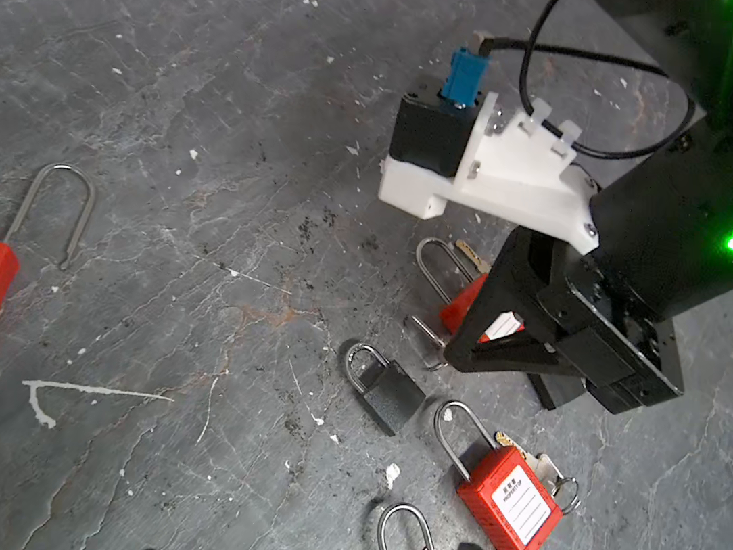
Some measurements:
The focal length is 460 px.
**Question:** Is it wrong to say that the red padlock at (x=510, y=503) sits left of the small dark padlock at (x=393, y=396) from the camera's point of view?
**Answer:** yes

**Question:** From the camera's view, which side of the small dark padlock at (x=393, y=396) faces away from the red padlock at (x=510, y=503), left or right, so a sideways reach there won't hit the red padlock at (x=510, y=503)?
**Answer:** left

